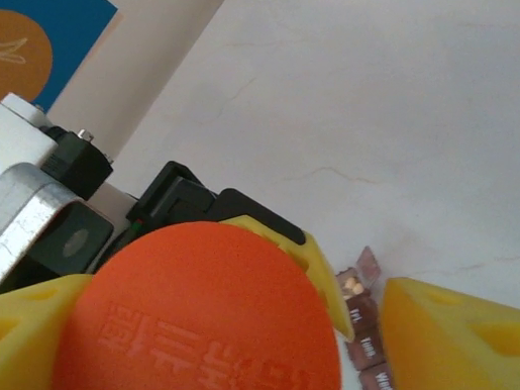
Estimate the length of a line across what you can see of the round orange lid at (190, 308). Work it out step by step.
Physical size: about 4.5 cm
Endpoints: (74, 308), (324, 308)
Size in the image = 324 - 74 = 250 px
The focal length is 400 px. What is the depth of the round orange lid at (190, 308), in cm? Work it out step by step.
Depth = focal length * physical size / size in the image = 400 * 4.5 / 250 = 7.2 cm
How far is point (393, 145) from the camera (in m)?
0.44
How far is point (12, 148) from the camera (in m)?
0.13
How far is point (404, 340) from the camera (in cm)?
8.2
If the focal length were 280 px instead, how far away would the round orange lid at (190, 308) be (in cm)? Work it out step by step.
Depth = focal length * physical size / size in the image = 280 * 4.5 / 250 = 5.0 cm
